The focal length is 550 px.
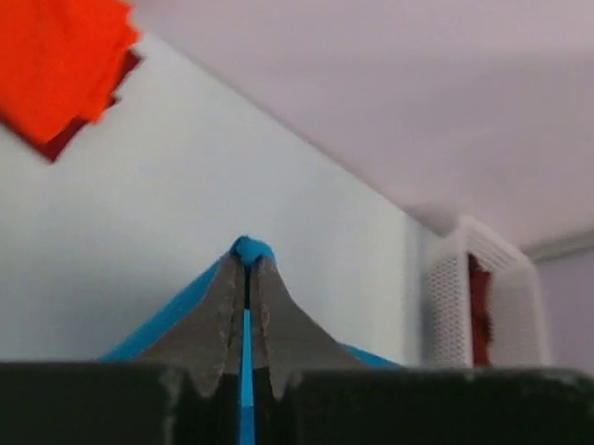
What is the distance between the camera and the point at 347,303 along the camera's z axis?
872 mm

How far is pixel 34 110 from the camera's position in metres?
0.568

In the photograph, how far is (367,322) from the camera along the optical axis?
0.889 m

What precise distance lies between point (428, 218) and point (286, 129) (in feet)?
1.196

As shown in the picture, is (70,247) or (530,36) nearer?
(70,247)

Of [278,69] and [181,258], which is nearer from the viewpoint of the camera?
[181,258]

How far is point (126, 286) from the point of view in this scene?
0.617 m

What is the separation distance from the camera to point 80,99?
0.607m

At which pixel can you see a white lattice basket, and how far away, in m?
(448, 297), 0.956 m

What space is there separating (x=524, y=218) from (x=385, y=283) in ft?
1.023

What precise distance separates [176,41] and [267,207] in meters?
0.276

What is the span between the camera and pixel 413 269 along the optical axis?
1025 millimetres

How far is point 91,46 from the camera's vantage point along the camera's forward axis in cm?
62.4

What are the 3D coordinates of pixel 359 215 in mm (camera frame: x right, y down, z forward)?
(106, -13, 966)

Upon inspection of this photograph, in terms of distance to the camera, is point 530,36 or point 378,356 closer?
point 530,36

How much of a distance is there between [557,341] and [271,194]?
24.73 inches

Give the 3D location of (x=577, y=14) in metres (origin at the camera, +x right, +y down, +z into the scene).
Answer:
(0.335, -0.249, 0.666)

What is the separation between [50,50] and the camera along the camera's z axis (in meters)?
0.593
